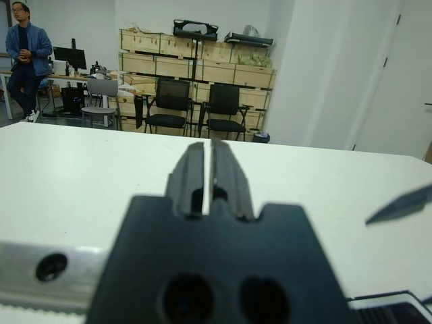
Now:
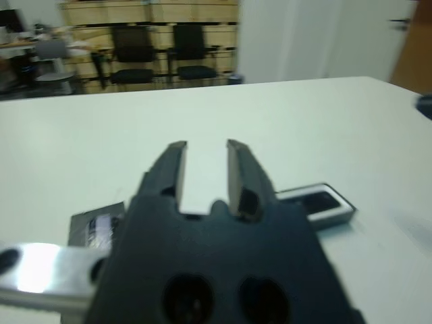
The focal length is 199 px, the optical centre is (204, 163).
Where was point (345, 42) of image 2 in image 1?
[375, 119]
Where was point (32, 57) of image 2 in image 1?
[82, 91]
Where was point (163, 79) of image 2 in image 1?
[193, 127]
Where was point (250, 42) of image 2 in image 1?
[279, 107]
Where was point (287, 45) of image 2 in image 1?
[315, 114]
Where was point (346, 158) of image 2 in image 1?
[417, 255]
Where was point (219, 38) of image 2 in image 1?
[251, 99]
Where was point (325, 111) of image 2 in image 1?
[375, 188]
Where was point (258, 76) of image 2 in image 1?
[283, 138]
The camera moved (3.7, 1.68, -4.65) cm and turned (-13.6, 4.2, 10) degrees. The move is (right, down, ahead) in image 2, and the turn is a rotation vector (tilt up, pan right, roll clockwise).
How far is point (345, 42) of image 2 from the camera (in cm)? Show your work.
In image 1: (375, 119)
Lens distortion: small
Corrected for the turn = (375, 119) rotated by (13.6, -4.2, -10) degrees = (352, 40)
Disparity in x = 352 - 345 = 7 px, too small to triangulate
Depth ≈ 241.6 cm
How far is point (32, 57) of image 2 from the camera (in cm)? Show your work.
In image 1: (82, 91)
Lens distortion: small
Corrected for the turn = (82, 91) rotated by (13.6, -4.2, -10) degrees = (28, 55)
Disparity in x = 28 - 32 = -4 px, too small to triangulate
Depth ≈ 247.9 cm
